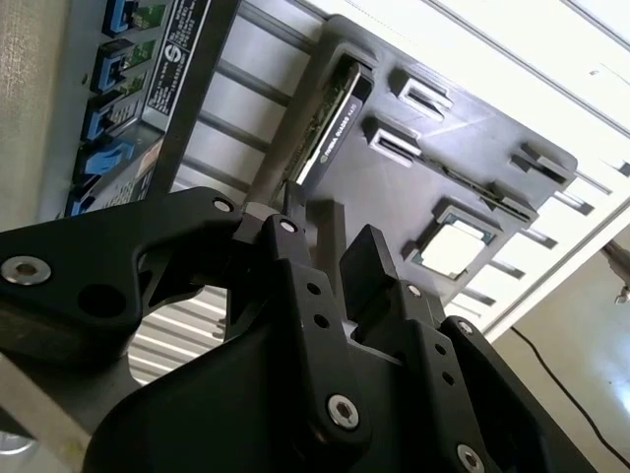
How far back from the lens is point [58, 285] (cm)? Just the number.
6.3
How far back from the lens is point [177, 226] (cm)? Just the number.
9.0
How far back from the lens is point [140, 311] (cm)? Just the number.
6.7
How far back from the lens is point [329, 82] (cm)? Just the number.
23.3
